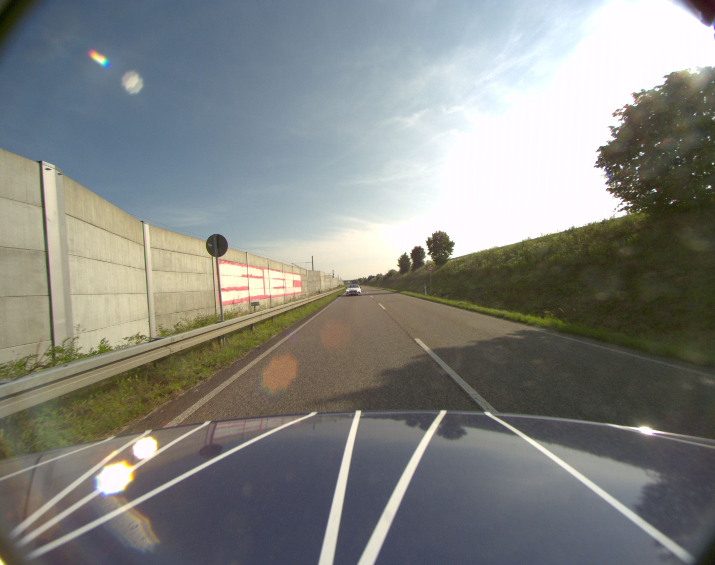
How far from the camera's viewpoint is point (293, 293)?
34.7 meters

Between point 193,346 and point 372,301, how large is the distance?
1779 cm

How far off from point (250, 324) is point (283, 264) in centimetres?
2398

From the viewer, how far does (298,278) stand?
37912 mm

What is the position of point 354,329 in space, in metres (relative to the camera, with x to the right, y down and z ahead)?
(-0.14, 1.59, 8.99)

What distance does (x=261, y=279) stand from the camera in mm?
23193

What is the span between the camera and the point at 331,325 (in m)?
10.2

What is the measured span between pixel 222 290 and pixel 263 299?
7.06 metres

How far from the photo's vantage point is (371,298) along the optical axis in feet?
84.2

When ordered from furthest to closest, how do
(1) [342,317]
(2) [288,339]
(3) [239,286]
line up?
(3) [239,286] > (1) [342,317] > (2) [288,339]

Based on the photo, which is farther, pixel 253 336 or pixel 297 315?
pixel 297 315

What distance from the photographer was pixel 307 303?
52.2 feet

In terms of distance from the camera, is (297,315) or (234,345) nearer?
(234,345)

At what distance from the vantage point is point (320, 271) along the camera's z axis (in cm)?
5015

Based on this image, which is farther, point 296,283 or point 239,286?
point 296,283

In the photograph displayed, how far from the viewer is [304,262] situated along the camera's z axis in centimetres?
5345

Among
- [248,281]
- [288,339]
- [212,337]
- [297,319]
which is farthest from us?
[248,281]

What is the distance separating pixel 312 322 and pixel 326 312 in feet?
11.5

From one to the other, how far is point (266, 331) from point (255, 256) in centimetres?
1499

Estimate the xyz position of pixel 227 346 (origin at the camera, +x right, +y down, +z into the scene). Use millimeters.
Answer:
(-3225, 1495, 6181)

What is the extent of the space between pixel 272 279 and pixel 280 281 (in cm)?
247

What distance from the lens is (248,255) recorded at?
20.8 meters

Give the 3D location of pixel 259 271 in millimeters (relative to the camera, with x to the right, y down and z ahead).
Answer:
(-9006, -1236, 22680)
